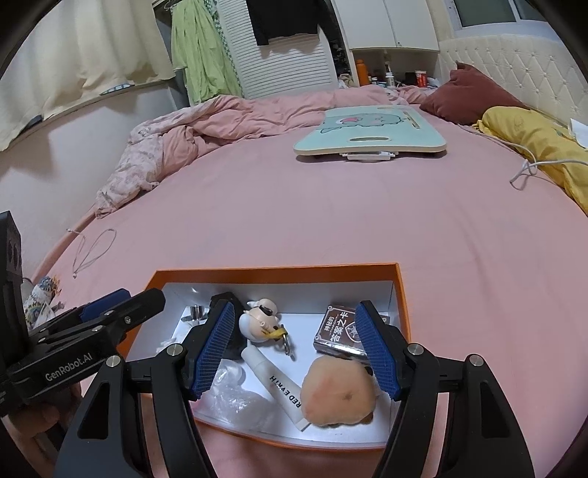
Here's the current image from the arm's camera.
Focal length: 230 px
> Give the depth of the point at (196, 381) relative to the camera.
Around 6.3 centimetres.
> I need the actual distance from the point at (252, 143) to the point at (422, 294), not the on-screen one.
It's about 88.7 centimetres.
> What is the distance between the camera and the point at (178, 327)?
Somewhere near 23.9 centimetres.
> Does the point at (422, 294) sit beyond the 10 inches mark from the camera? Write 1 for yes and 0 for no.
0
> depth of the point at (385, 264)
It's about 15.6 centimetres away.
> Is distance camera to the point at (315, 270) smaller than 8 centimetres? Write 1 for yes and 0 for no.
0
